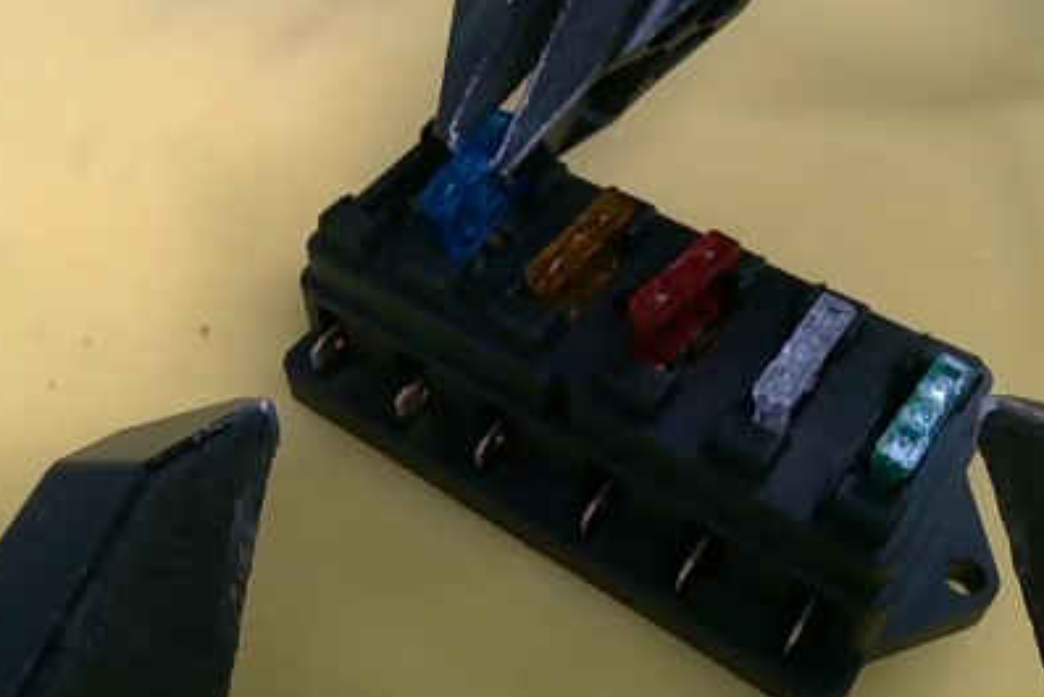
### If the arm must stay on the far side of the red fuse at (677,306) from the green fuse at (945,380), which side of the red fuse at (677,306) should it be on, left or right?
a) right
b) left
b) left

### In pixel coordinates, is x of the red fuse at (677,306) minus x of the green fuse at (945,380) negative or positive?
a) positive
b) negative
b) negative

